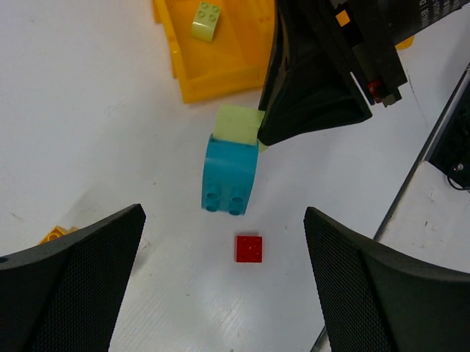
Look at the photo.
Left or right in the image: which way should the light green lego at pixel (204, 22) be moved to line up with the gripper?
right
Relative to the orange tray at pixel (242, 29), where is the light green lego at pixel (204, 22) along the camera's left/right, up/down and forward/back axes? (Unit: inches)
2.1 left, 0.6 up, 0.3 forward
